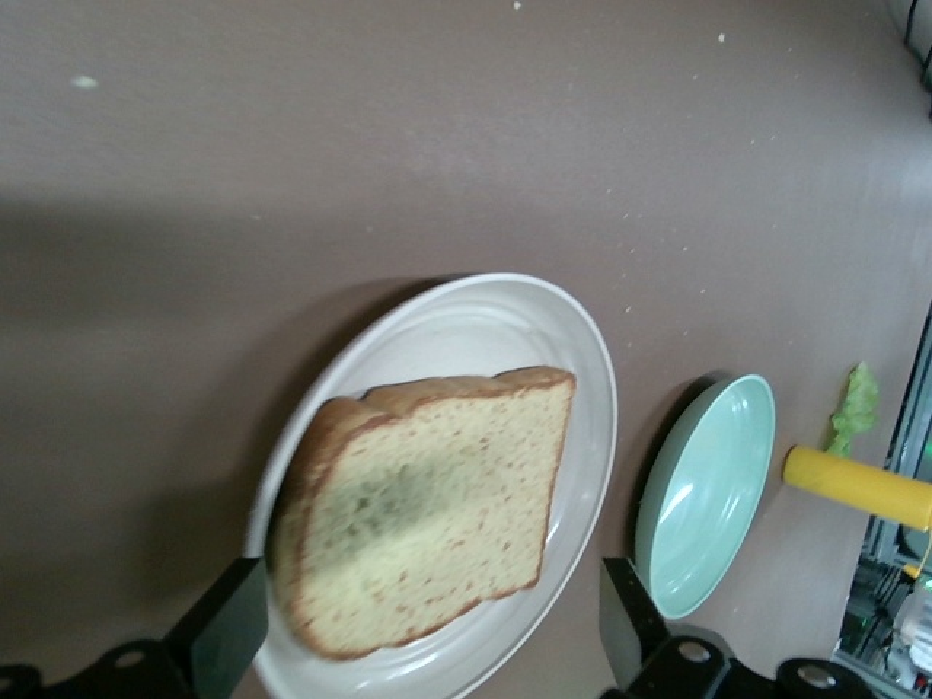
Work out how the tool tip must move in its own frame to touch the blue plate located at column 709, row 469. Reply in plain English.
Measured from the fingertips in the gripper's own frame, the blue plate located at column 709, row 469 lies 0.214 m to the right, 0.063 m down and 0.311 m forward.
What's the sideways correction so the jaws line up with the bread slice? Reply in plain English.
0.013 m to the left to line up with the bread slice.
